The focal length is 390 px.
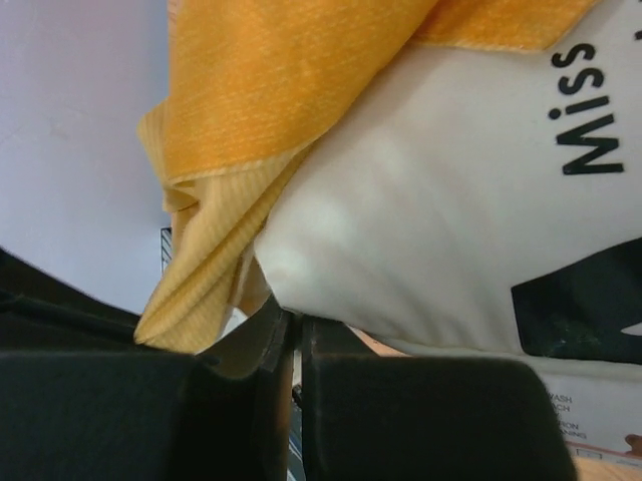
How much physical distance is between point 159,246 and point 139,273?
0.077 meters

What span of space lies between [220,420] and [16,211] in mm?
821

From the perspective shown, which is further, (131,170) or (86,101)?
(131,170)

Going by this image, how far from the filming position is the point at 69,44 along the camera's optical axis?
24.41 inches

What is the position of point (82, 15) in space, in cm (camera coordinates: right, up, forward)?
(-37.5, 35.5, 61.4)

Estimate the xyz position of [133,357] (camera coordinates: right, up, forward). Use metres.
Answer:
(-0.016, -0.011, 0.035)

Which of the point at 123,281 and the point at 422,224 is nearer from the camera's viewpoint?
the point at 422,224

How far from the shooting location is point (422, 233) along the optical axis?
114mm

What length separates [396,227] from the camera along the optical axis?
0.114 metres

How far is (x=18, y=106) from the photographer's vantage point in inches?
24.32

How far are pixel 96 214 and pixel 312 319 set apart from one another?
793 millimetres

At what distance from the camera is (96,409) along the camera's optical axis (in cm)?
3.2

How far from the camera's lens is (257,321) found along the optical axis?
101 mm

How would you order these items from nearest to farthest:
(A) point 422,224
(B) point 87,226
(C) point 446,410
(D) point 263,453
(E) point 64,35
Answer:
1. (C) point 446,410
2. (D) point 263,453
3. (A) point 422,224
4. (E) point 64,35
5. (B) point 87,226

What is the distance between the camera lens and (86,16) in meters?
0.617

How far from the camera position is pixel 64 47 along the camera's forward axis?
0.618 metres

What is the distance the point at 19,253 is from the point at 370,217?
826 millimetres
